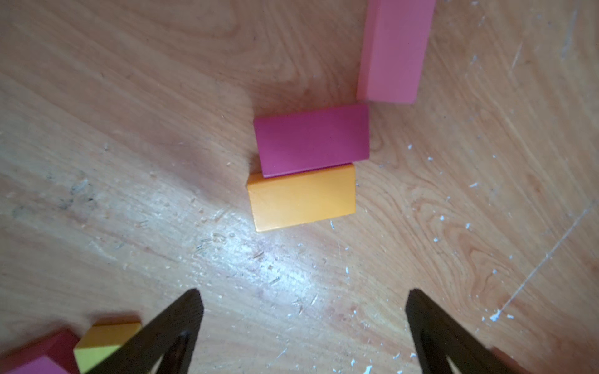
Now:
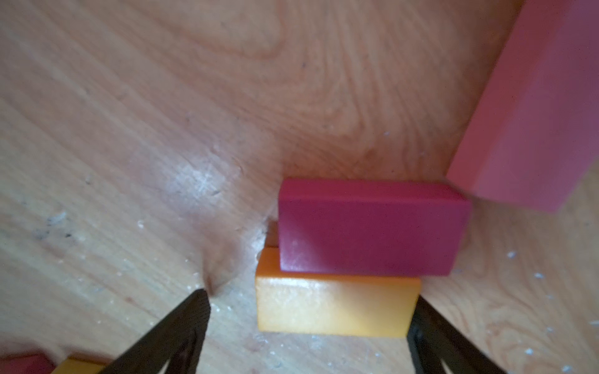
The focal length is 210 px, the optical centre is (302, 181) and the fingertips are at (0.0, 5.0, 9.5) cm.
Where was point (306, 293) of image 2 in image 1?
[285, 192]
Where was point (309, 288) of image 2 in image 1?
[286, 187]
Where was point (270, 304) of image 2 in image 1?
[261, 208]
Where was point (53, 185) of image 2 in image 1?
[75, 157]
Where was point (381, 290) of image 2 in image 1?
[331, 177]
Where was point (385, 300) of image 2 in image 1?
[336, 185]
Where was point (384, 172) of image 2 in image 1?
[319, 103]
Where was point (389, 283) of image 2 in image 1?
[335, 171]
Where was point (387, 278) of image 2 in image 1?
[334, 169]
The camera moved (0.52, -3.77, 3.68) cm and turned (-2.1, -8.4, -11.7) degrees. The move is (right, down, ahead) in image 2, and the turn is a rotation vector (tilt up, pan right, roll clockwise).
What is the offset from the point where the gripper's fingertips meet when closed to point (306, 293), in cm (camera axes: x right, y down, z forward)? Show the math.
Same point in image 1: (285, 192)
Lens distortion: small
With the camera's turn undone = (285, 192) rotated by (2.1, 8.4, 11.7) degrees = (315, 184)
Disparity in y = 184 - 293 = -109 px
Pixels from centre = 184 - 181 = 3 px
Depth = (focal length * move down - pixels from centre * move ahead) / disparity = (210 * (-3.77) - 3 * 3.68) / (-109) = (-791.7 - 11.04) / (-109) = -802.74 / (-109) = 7.4 cm
Right of the camera ≈ 0.2 cm
Down from the camera ≈ 3.7 cm
From the fingertips = (right, down, depth) - fingertips = (0.2, 3.7, 7.4) - (0.0, 5.0, 9.5) = (0.2, -1.3, -2.1) cm
Between the fingers? no
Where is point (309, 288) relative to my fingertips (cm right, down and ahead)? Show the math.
Same point in image 1: (286, 187)
Lens distortion: small
With the camera's turn undone = (286, 187) rotated by (2.1, 8.4, 11.7) degrees = (317, 179)
Disparity in y = 179 - 288 = -109 px
Pixels from centre = 179 - 181 = -2 px
Depth = (focal length * move down - pixels from centre * move ahead) / disparity = (210 * (-3.77) - (-2) * 3.68) / (-109) = (-791.7 - (-7.36)) / (-109) = -784.34 / (-109) = 7.2 cm
Right of the camera ≈ 0.3 cm
Down from the camera ≈ 3.4 cm
From the fingertips = (right, down, depth) - fingertips = (0.3, 3.4, 7.2) - (0.0, 5.0, 9.5) = (0.3, -1.6, -2.3) cm
Between the fingers? no
